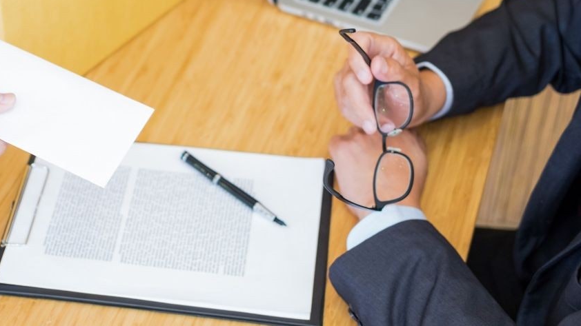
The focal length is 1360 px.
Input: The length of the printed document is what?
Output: 28 cm
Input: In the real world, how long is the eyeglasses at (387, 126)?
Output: 17 cm
